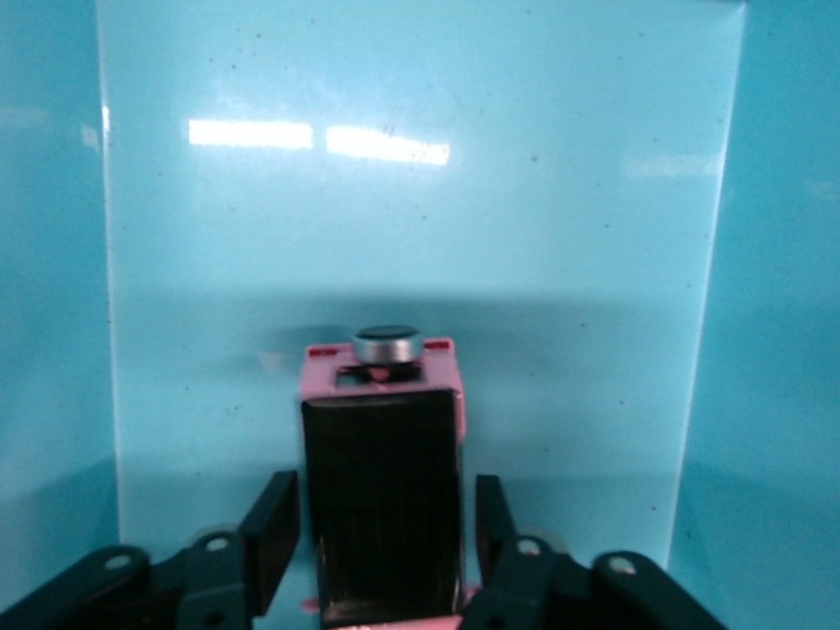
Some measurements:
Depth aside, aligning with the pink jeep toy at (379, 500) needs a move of 1 millimetre left and 15 millimetres up.
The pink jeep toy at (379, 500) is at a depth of 132 millimetres.
